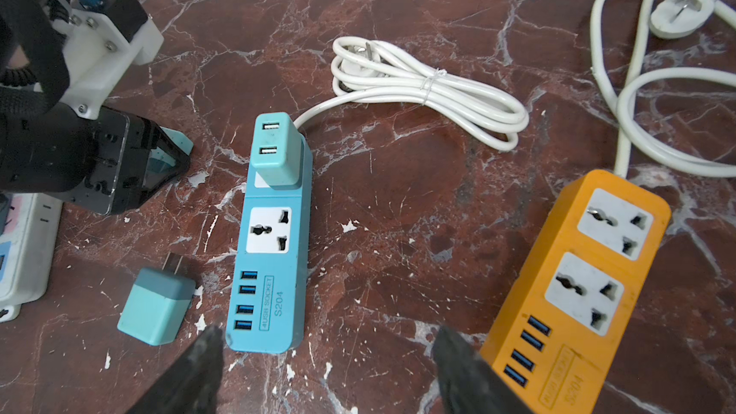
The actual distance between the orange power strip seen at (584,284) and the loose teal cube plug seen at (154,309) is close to 11.7in.
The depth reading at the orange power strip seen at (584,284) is 7.1in.
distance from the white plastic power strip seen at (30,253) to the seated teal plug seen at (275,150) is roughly 10.1in
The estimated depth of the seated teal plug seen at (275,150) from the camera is 7.9in.
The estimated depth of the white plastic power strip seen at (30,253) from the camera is 10.4in.
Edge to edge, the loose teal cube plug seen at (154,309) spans 1.8in.
